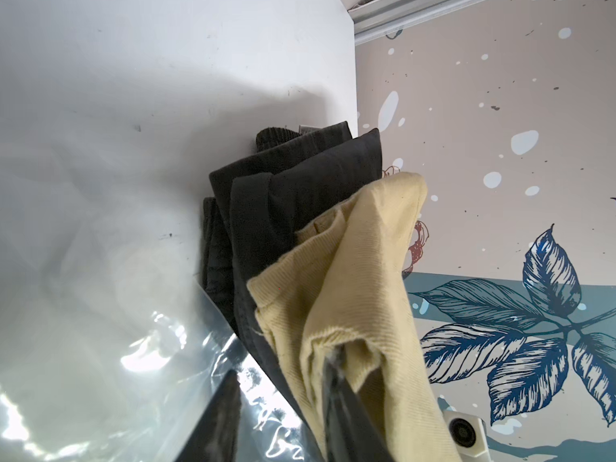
Input: Is the spot at pixel (501, 74) farther from the camera than the spot at pixel (43, 210)? Write 1 for yes and 0 for no.
Output: 1
Input: Depth reading at the spot at pixel (14, 43)? Use cm. Number only.
Output: 8.2
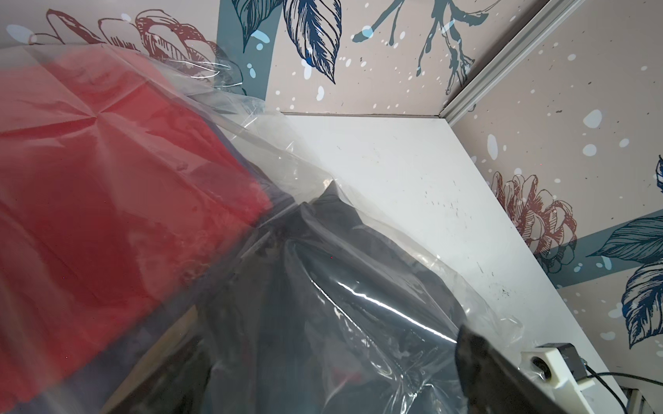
Input: Is the spot at pixel (451, 71) farther from the camera than the spot at pixel (111, 321)? Write 1 for yes and 0 for no.
Output: 1
Input: Depth reading at the spot at pixel (352, 190)? Use cm. Number only.
Output: 46.2
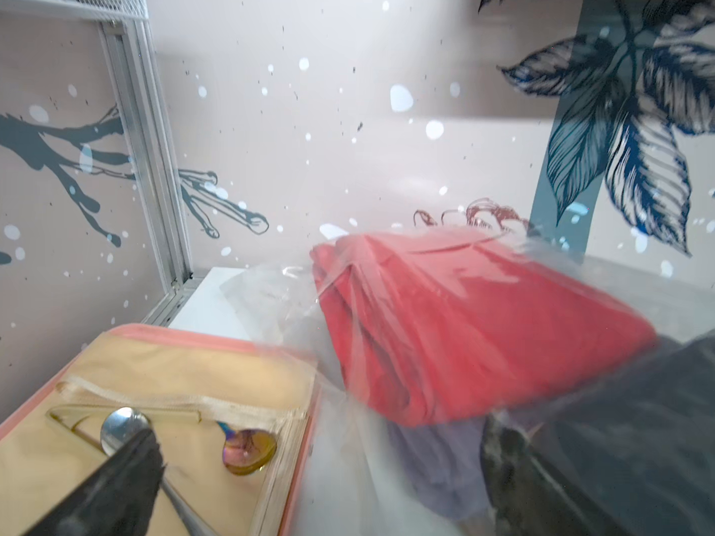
Input: Is the spot at pixel (321, 518) farther from the camera than the spot at pixel (368, 51)? Write 1 for yes and 0 for no.
Output: 0
Input: Depth reading at the spot at pixel (682, 274)? Use cm. Number only.
Output: 55.2
